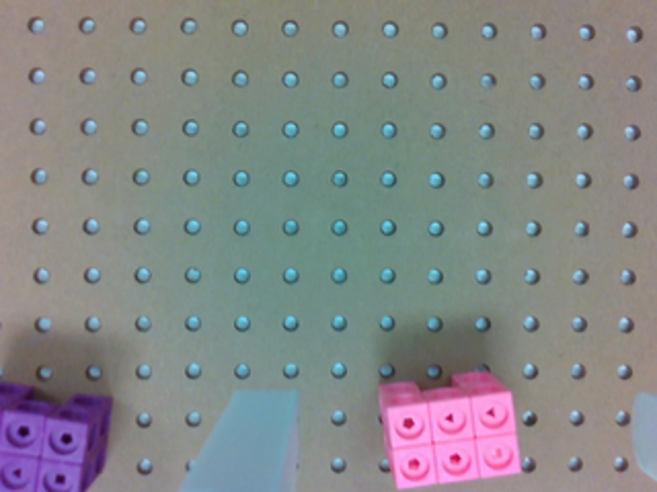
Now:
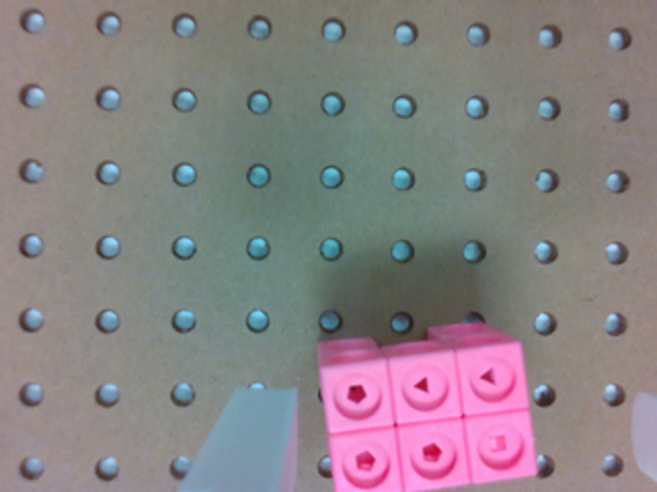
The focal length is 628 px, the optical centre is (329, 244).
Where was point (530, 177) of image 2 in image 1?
[521, 274]
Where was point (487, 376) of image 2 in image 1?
[490, 412]
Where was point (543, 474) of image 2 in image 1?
[528, 470]
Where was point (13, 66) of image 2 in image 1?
[181, 207]
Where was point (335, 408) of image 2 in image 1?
[395, 432]
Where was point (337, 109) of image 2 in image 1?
[391, 230]
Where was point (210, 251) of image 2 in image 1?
[308, 325]
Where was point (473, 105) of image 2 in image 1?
[482, 226]
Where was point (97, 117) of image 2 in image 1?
[235, 239]
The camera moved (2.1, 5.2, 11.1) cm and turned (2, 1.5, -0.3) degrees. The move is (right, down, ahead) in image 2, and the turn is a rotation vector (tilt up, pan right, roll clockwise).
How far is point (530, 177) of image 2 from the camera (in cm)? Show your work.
Same point in image 1: (521, 274)
Lens distortion: small
Without the rotation = (521, 274) rotated by (-2, -1.5, 0.3) degrees = (503, 297)
Parallax in y = 297 - 177 = 120 px
Pixels from centre = 297 - 244 = 53 px
Depth = (focal length × move down - pixels from centre × move ahead) / parallax = (628 × 5.2 - 53 × 11.1) / 120 = (3265.6 - 588.3) / 120 = 2677.3 / 120 = 22.3 cm
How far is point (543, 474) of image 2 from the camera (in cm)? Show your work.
Same point in image 1: (528, 470)
Lens distortion: small
Without the rotation = (528, 470) rotated by (-2, -1.5, 0.3) degrees = (511, 494)
Parallax in x = 511 - 543 = -32 px
Pixels from centre = 511 - 329 = 182 px
Depth = (focal length × move right - pixels from centre × move ahead) / parallax = (628 × 2.1 - 182 × 11.1) / (-32) = (1318.8 - 2020.2) / (-32) = -701.4 / (-32) = 21.9 cm
